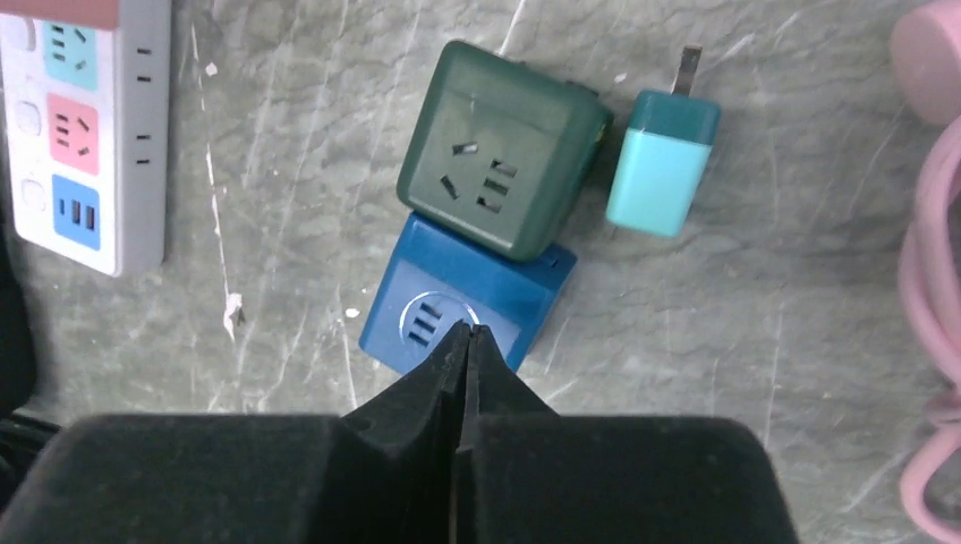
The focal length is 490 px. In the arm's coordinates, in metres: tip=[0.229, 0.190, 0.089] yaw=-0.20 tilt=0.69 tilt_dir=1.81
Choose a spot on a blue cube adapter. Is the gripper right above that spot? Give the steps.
Blue cube adapter: pixel (449, 283)
Going straight down, the gripper lands at: (492, 310)
Error right in the image: about -0.016 m
Error up in the image: about 0.008 m
Image right, in the arm's axes = (cos(yaw), sin(yaw)) = (cos(-0.20), sin(-0.20)) = (0.980, -0.199)
Image up, in the arm's axes = (-sin(yaw), cos(yaw)) = (0.199, 0.980)
Move = error right * image right + error up * image up = -0.016 * (0.980, -0.199) + 0.008 * (0.199, 0.980) = (-0.014, 0.011) m
New position = tip + move = (0.229, 0.190) + (-0.014, 0.011) = (0.215, 0.201) m
Length of the move = sqrt((-0.014)^2 + 0.011^2) = 0.018 m
Lined up (within 0.02 m)? 0.018 < 0.02, so yes
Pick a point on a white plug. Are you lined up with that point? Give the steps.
White plug: pixel (85, 74)
Going straight down, the gripper lands at: (492, 310)
Error right in the image: about -0.216 m
Error up in the image: about 0.088 m
Image right, in the arm's axes = (cos(yaw), sin(yaw)) = (cos(-0.20), sin(-0.20)) = (0.980, -0.199)
Image up, in the arm's axes = (-sin(yaw), cos(yaw)) = (0.199, 0.980)
Move = error right * image right + error up * image up = -0.216 * (0.980, -0.199) + 0.088 * (0.199, 0.980) = (-0.194, 0.129) m
New position = tip + move = (0.229, 0.190) + (-0.194, 0.129) = (0.035, 0.319) m
Length of the move = sqrt((-0.194)^2 + 0.129^2) = 0.233 m
Lined up (within 0.02 m)? 0.233 >= 0.02, so no
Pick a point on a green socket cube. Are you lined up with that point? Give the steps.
Green socket cube: pixel (511, 125)
Going straight down, the gripper lands at: (492, 310)
Error right in the image: about 0.005 m
Error up in the image: about 0.060 m
Image right, in the arm's axes = (cos(yaw), sin(yaw)) = (cos(-0.20), sin(-0.20)) = (0.980, -0.199)
Image up, in the arm's axes = (-sin(yaw), cos(yaw)) = (0.199, 0.980)
Move = error right * image right + error up * image up = 0.005 * (0.980, -0.199) + 0.060 * (0.199, 0.980) = (0.017, 0.058) m
New position = tip + move = (0.229, 0.190) + (0.017, 0.058) = (0.246, 0.248) m
Length of the move = sqrt(0.017^2 + 0.058^2) = 0.060 m
Lined up (within 0.02 m)? 0.060 >= 0.02, so no
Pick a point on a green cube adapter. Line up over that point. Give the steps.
Green cube adapter: pixel (672, 127)
Going straight down, the gripper lands at: (492, 310)
Error right in the image: about 0.052 m
Error up in the image: about 0.060 m
Image right, in the arm's axes = (cos(yaw), sin(yaw)) = (cos(-0.20), sin(-0.20)) = (0.980, -0.199)
Image up, in the arm's axes = (-sin(yaw), cos(yaw)) = (0.199, 0.980)
Move = error right * image right + error up * image up = 0.052 * (0.980, -0.199) + 0.060 * (0.199, 0.980) = (0.063, 0.048) m
New position = tip + move = (0.229, 0.190) + (0.063, 0.048) = (0.292, 0.238) m
Length of the move = sqrt(0.063^2 + 0.048^2) = 0.079 m
Lined up already (within 0.02 m)? 0.079 >= 0.02, so no
